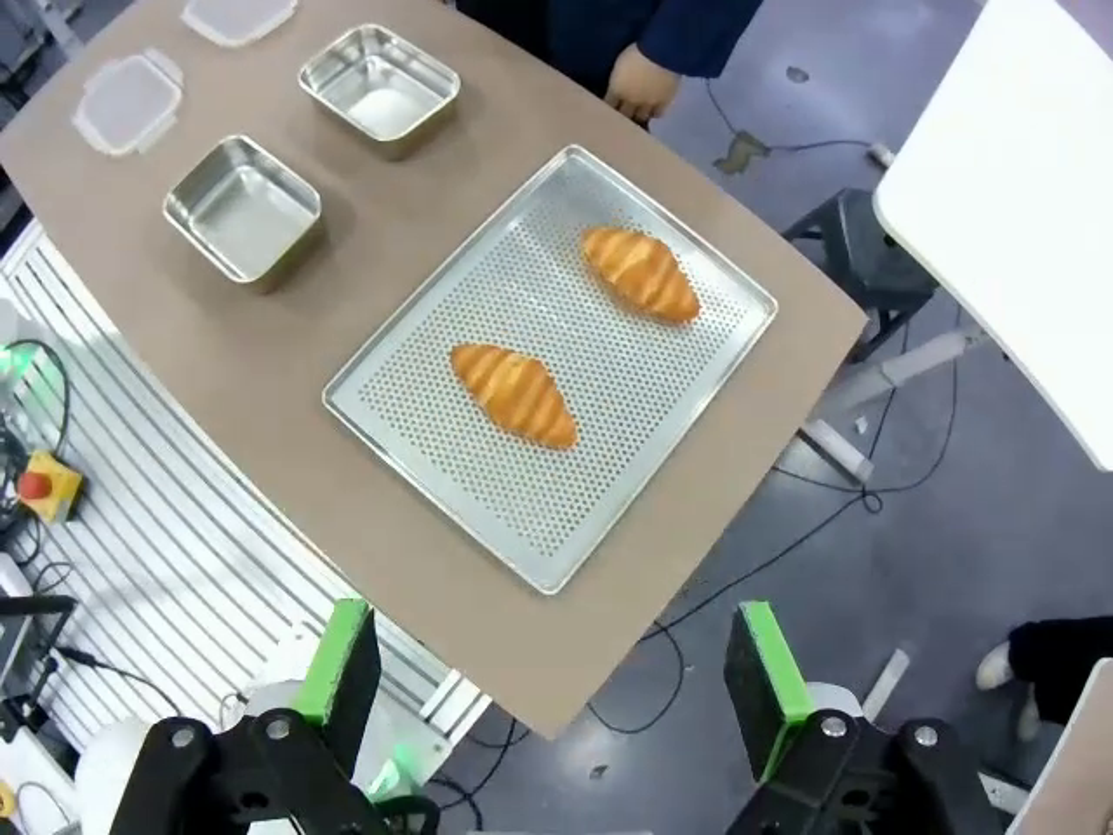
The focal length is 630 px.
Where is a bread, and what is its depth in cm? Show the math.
Pixel: (512, 383)
Opposite edges: (480, 345), (560, 447)
Size in pixels = √((560 - 480)² + (447 - 345)²) = 130 px
Real size ≈ 12.6 cm
Distance = focal length × real size / size in pixels = 630 × 12.6 / 130 = 61.1 cm
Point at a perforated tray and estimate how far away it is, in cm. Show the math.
Pixel: (515, 287)
Opposite edges: (443, 264), (667, 454)
Size in pixels = √((667 - 443)² + (454 - 264)²) = 294 px
Real size ≈ 30.8 cm
Distance = focal length × real size / size in pixels = 630 × 30.8 / 294 = 66.0 cm
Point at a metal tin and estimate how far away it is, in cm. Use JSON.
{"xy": [388, 87], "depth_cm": 69.0}
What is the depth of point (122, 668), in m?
0.656
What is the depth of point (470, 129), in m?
0.684
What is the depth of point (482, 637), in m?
0.587
